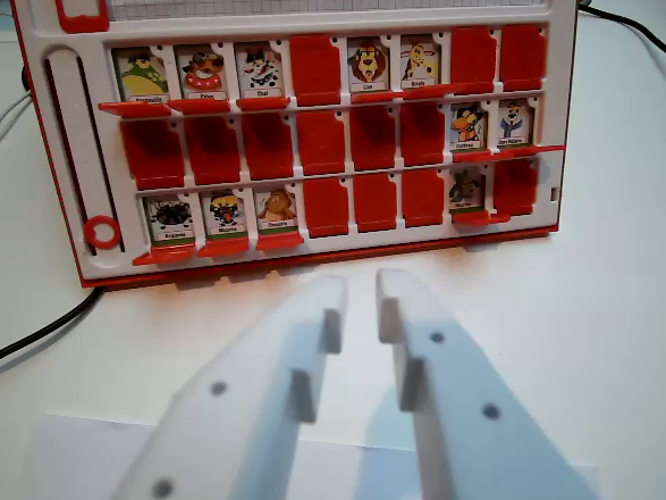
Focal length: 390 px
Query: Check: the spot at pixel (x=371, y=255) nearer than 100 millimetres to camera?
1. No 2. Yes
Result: 1. No
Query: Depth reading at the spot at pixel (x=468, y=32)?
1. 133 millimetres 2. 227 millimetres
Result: 2. 227 millimetres
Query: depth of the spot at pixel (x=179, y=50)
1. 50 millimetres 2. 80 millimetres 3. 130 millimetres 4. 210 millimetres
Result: 4. 210 millimetres
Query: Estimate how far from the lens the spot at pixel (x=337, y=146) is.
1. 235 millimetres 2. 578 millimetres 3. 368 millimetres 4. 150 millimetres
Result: 1. 235 millimetres
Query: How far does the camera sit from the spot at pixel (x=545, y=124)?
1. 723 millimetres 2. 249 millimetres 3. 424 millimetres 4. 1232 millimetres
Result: 2. 249 millimetres
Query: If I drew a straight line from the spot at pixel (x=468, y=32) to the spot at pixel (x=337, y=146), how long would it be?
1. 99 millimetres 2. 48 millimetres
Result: 1. 99 millimetres
